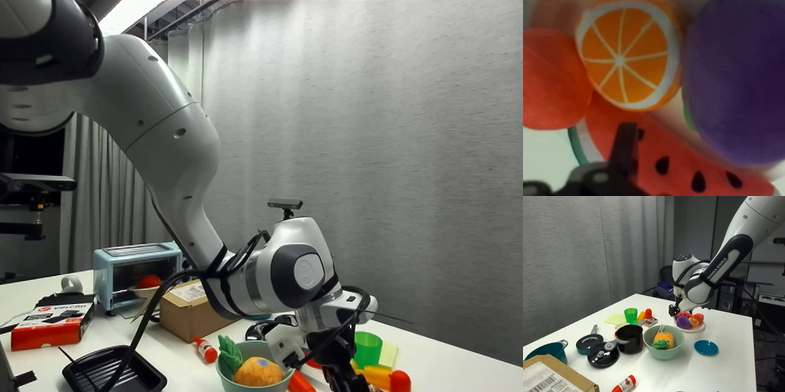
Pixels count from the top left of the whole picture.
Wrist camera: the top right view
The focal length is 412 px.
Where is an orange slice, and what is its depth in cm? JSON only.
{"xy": [620, 51], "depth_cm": 18.5}
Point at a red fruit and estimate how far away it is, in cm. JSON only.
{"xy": [539, 79], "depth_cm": 18.8}
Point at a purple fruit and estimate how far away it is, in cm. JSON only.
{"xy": [758, 73], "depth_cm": 15.9}
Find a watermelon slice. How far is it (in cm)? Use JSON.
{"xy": [693, 185], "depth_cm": 22.4}
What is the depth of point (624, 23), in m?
0.185
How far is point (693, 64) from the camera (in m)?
0.174
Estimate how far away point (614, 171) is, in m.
0.120
